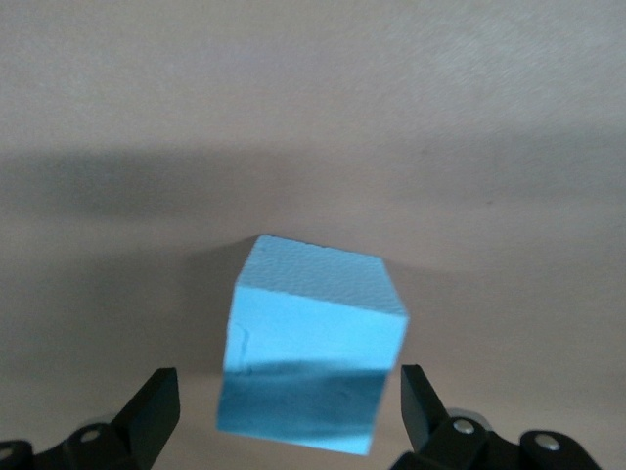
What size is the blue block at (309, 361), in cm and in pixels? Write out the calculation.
Physical size ≈ 8.1 cm
Endpoints: (293, 443), (332, 249)
Apparent size = √((332 - 293)² + (443 - 249)²) = 198 px
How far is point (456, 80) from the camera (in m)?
0.164
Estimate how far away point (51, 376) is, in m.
0.206
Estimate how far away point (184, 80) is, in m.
0.165
